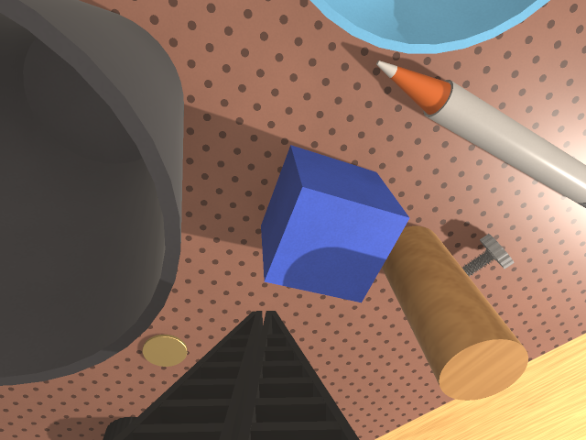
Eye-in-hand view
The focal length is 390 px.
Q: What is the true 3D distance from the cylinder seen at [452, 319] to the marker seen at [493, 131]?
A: About 80 millimeters, straight-line.
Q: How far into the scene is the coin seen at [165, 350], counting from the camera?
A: Its depth is about 227 millimeters.
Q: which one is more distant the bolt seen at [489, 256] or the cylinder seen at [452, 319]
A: My answer is the bolt.
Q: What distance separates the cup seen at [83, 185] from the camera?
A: Approximately 150 millimeters.
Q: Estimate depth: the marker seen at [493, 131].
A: It's about 163 millimeters away.
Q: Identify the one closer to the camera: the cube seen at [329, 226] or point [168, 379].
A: The cube seen at [329, 226] is the nearer one.
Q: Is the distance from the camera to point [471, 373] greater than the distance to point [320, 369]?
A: no
